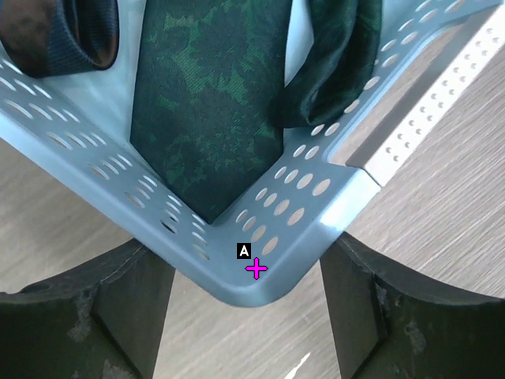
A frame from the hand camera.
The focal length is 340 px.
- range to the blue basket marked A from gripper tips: 36 millimetres
